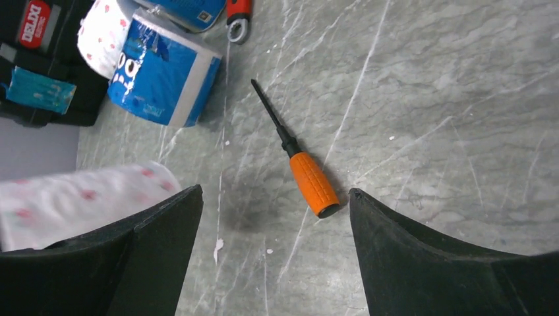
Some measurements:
[request] After exchanging the two side halves of this picture, would the left half contain the white paper towel roll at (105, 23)?
[reply] no
[request] Cropping away the half of the image with the white paper towel roll, which half would be kept, right or left?
[reply] right
